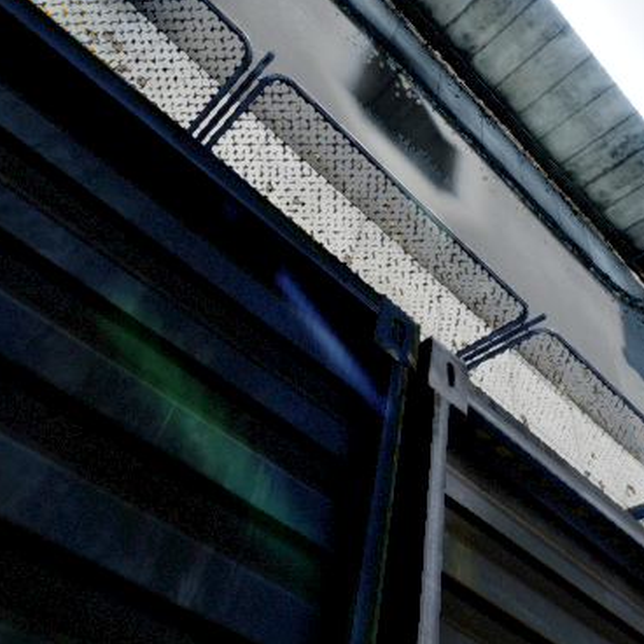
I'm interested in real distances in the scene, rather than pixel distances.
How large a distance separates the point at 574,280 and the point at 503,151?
444 cm

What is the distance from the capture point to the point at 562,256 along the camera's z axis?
15640mm

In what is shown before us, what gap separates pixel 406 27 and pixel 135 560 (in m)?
17.3

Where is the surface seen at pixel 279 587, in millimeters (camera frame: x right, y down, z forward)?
(-103, 701, 1625)

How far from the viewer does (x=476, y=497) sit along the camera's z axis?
2.38m

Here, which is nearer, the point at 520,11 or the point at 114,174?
the point at 114,174

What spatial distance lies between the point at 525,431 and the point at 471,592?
85 cm

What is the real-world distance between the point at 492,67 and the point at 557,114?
2.68 meters

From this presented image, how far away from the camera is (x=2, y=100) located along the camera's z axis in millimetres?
1740

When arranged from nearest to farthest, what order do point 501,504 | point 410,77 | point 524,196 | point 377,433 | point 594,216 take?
point 377,433 < point 501,504 < point 410,77 < point 524,196 < point 594,216

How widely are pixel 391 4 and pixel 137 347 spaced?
17.1 meters

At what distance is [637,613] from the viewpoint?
9.18 ft

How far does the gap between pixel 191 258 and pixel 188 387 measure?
0.46 m

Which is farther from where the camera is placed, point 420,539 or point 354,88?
point 354,88

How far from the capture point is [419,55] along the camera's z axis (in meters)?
15.1

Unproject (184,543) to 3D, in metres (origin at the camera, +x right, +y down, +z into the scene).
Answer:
(-0.33, 0.54, 1.51)

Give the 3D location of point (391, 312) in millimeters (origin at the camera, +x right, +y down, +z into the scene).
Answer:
(306, -51, 2396)

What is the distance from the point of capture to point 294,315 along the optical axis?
216cm

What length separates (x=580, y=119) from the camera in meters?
16.8

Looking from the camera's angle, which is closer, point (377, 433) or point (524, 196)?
point (377, 433)

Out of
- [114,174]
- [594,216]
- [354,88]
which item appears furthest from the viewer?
[594,216]

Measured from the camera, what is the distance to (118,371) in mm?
1597

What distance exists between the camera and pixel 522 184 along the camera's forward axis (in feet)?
51.7
